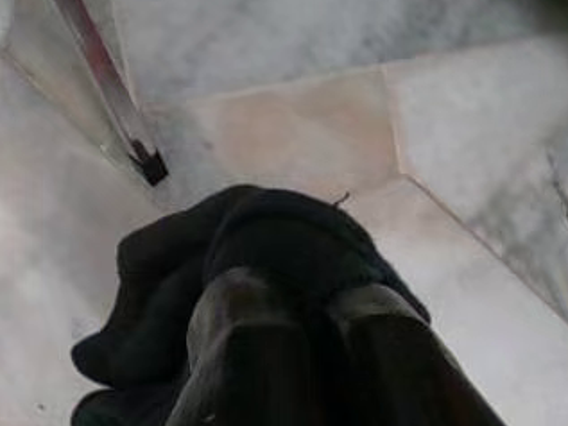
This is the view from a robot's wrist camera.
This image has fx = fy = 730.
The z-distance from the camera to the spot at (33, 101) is 27.1 inches.
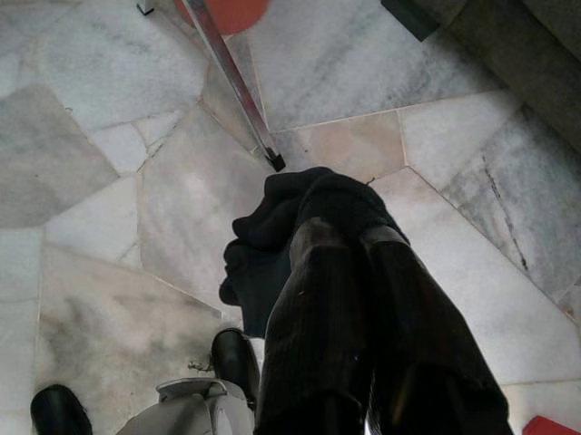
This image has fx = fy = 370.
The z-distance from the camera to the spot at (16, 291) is 25.2 inches.
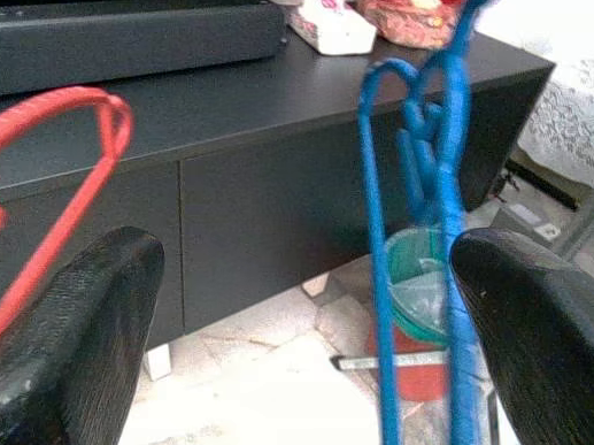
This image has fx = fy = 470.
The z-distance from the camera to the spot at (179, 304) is 25.7 inches.
